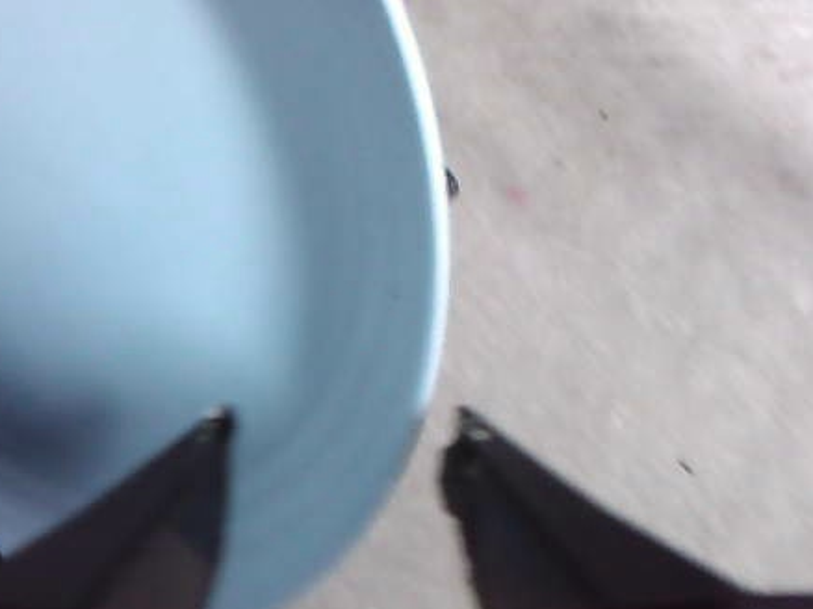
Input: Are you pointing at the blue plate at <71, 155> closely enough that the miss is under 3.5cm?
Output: No.
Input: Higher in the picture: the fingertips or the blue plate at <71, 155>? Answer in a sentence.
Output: The blue plate at <71, 155> is higher in the picture.
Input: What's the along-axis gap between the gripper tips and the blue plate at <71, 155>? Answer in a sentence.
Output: Ignoring sideways offset, the blue plate at <71, 155> is ahead of the fingertips along the gripper's axis by 0.054m.
